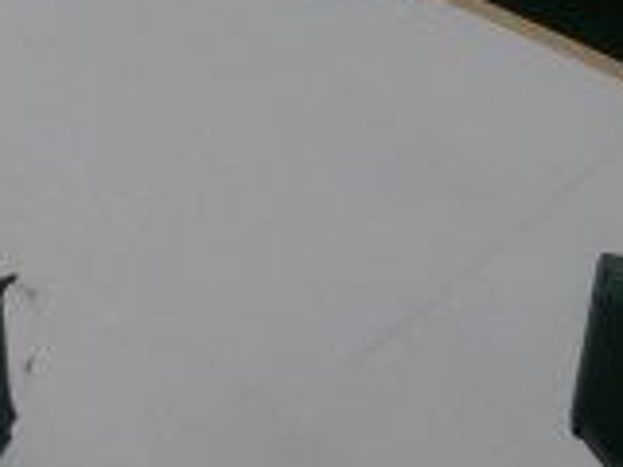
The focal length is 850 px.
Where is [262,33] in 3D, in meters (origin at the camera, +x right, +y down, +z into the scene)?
(-0.021, -0.084, 0.363)

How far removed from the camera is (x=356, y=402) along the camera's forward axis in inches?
7.67

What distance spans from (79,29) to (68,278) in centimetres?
15.0

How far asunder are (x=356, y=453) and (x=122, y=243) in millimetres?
83

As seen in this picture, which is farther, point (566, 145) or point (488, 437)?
point (566, 145)

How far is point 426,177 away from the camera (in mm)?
295

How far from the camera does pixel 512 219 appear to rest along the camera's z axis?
288mm

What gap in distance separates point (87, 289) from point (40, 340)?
0.022 m

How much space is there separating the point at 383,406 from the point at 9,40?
19.2cm

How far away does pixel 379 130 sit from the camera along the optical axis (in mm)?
316

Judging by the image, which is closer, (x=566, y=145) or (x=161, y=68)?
(x=161, y=68)

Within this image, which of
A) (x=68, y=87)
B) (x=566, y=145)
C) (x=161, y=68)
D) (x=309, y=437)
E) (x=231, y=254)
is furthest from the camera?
(x=566, y=145)

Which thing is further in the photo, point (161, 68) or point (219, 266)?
point (161, 68)

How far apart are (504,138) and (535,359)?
133mm

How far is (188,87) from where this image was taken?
0.992 feet

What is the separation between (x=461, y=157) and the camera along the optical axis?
1.036 feet

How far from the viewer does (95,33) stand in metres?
0.320

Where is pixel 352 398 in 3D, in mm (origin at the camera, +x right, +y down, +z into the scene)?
(9, 38, 196)

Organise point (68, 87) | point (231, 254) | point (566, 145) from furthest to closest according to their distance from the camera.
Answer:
point (566, 145) → point (68, 87) → point (231, 254)

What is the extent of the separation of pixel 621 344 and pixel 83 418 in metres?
0.110

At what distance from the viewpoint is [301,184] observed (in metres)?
0.269

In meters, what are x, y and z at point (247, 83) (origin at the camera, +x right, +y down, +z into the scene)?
(-0.025, -0.056, 0.319)

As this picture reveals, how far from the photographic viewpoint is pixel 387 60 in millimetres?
375
